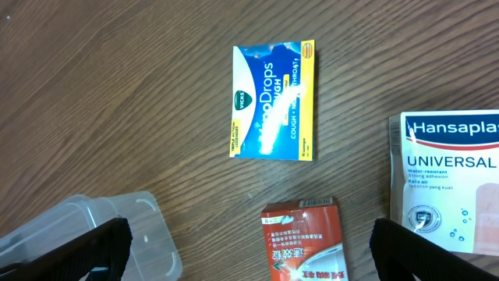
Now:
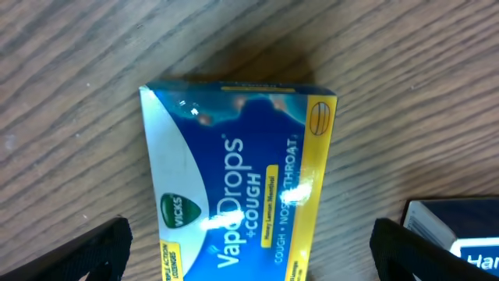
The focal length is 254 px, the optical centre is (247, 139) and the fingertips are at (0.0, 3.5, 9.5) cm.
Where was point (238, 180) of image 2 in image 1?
[270, 83]
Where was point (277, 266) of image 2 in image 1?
[293, 140]
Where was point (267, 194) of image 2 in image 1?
[284, 89]
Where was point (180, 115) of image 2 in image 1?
[247, 55]
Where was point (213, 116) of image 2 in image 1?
[260, 54]
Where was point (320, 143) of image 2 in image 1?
[308, 62]
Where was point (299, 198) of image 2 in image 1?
[300, 92]
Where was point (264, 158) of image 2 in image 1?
[282, 70]
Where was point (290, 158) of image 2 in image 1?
[294, 70]
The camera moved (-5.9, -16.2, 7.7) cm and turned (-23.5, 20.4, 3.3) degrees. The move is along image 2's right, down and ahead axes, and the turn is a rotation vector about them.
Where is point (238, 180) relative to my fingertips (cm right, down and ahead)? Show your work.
Match in image 1: (270, 83)
Lens distortion: small
With the camera's turn undone = (270, 83) rotated by (23.5, -20.4, -3.3) degrees = (164, -50)
Shift in y = -50 − 180 = -230 px
Pixels from centre = -50 − 139 = -189 px
Depth = (focal length × move down − pixels from centre × move ahead) ÷ shift = (254 × (-16.2) − (-189) × 7.7) ÷ (-230) = (-4114.8 − (-1455.3)) ÷ (-230) = -2659.5 ÷ (-230) = 11.6 cm
Right of the camera = (x − centre x) × depth ÷ focal length = (238 − 247) × 11.6 ÷ 254 = -0.4 cm
Down from the camera = (y − centre y) × depth ÷ focal length = (180 − 139) × 11.6 ÷ 254 = 1.9 cm
From the fingertips = (right, down, depth) − fingertips = (-0.4, 1.9, 11.6) − (0.0, 3.5, 9.5) = (-0.4, -1.6, 2.1) cm
Would closing now pinch that exact spot? no
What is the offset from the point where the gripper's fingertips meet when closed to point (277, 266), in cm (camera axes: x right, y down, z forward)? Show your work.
Match in image 1: (293, 140)
Lens distortion: small
With the camera's turn undone = (293, 140) rotated by (23.5, -20.4, -3.3) degrees = (197, 28)
Shift in y = 28 − 266 = -238 px
Pixels from centre = 28 − 139 = -111 px
Depth = (focal length × move down − pixels from centre × move ahead) ÷ shift = (254 × (-16.2) − (-111) × 7.7) ÷ (-238) = (-4114.8 − (-854.7)) ÷ (-238) = -3260.1 ÷ (-238) = 13.7 cm
Right of the camera = (x − centre x) × depth ÷ focal length = (277 − 247) × 13.7 ÷ 254 = 1.6 cm
Down from the camera = (y − centre y) × depth ÷ focal length = (266 − 139) × 13.7 ÷ 254 = 6.8 cm
From the fingertips = (right, down, depth) − fingertips = (1.6, 6.8, 13.7) − (0.0, 3.5, 9.5) = (1.6, 3.3, 4.2) cm
Would closing now pinch that exact spot? no
